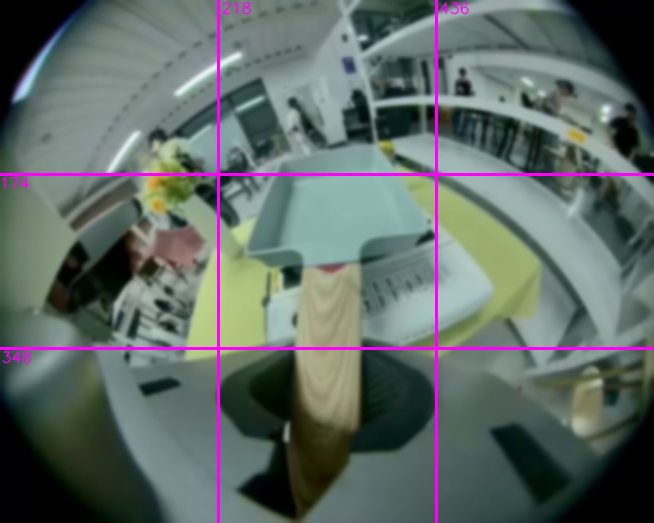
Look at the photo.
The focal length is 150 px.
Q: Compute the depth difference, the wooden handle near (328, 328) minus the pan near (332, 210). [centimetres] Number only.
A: -9.1
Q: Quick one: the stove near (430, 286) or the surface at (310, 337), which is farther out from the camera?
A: stove near (430, 286)
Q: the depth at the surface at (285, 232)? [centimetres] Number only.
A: 16.4
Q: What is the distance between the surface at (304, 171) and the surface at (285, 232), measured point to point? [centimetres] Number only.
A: 10.7
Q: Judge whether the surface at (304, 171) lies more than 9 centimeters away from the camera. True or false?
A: True
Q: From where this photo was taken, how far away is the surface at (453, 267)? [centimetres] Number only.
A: 14.2
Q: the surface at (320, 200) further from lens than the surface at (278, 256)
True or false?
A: True
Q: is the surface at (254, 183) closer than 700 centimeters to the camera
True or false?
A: True
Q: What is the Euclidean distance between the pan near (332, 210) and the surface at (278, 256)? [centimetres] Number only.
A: 8.5
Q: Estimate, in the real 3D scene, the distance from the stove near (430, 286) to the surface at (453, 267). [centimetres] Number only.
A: 3.7
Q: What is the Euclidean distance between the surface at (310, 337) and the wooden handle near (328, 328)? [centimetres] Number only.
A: 1.1
